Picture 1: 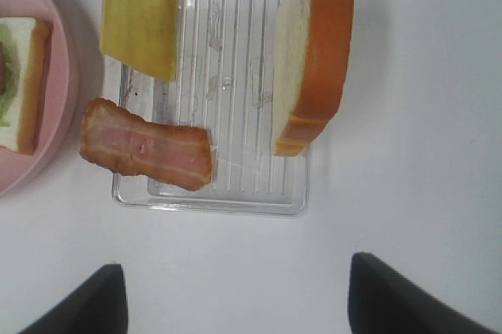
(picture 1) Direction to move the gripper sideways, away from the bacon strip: right.
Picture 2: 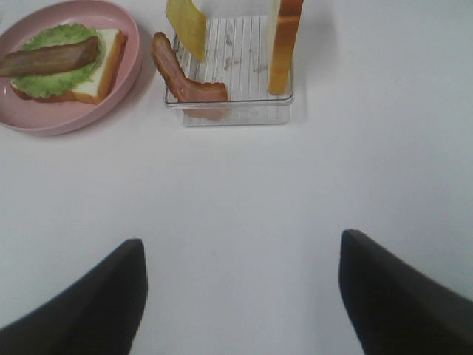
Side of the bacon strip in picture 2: left.
